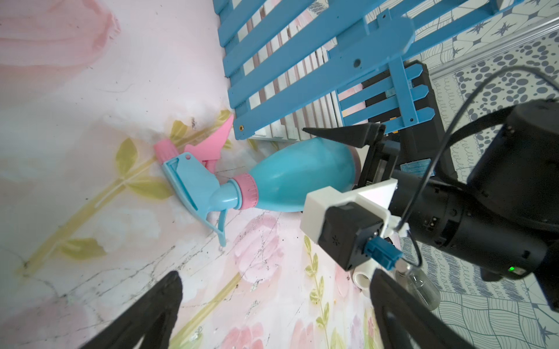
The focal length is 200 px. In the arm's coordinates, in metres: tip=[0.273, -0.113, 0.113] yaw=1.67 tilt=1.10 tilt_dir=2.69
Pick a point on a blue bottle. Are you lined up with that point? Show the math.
Blue bottle: at (315, 164)
Going straight down, the gripper lands at: (189, 271)
Gap right in the picture ≈ 0.080 m
Gap up in the picture ≈ 0.090 m
Picture right, in the arm's axes = (cos(yaw), sin(yaw)) = (cos(1.67), sin(1.67)) = (-0.099, 0.995)
Picture up, in the arm's axes = (-sin(yaw), cos(yaw)) = (-0.995, -0.099)
Move = gap right · picture right + gap up · picture up = 0.080 · (-0.099, 0.995) + 0.090 · (-0.995, -0.099) = (-0.097, 0.071) m
Goal = tip + move = (0.273, -0.113) + (-0.097, 0.071) = (0.176, -0.042) m
Distance to move = √((-0.097)² + 0.071²) = 0.120 m
Lined up (within 0.02 m)? 0.120 ≥ 0.02, so no
